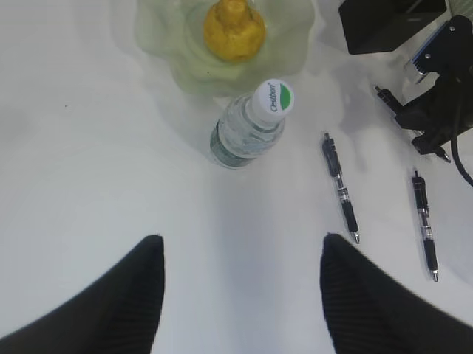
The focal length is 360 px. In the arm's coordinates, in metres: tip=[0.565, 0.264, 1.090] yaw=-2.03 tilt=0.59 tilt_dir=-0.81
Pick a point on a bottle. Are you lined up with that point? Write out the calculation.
Bottle: at (250, 127)
Going straight down, the gripper lands at: (178, 239)
Error right in the picture ≈ 0.048 m
Error up in the picture ≈ 0.099 m
Picture right, in the arm's axes = (cos(yaw), sin(yaw)) = (cos(-2.03), sin(-2.03)) = (-0.443, -0.896)
Picture up, in the arm's axes = (-sin(yaw), cos(yaw)) = (0.896, -0.443)
Move = error right × picture right + error up × picture up = 0.048 × (-0.443, -0.896) + 0.099 × (0.896, -0.443) = (0.067, -0.087) m
Goal = tip + move = (0.565, 0.264) + (0.067, -0.087) = (0.632, 0.177) m
Distance to move = √(0.067² + (-0.087)²) = 0.110 m
Lined up (within 0.02 m)? 0.110 ≥ 0.02, so no
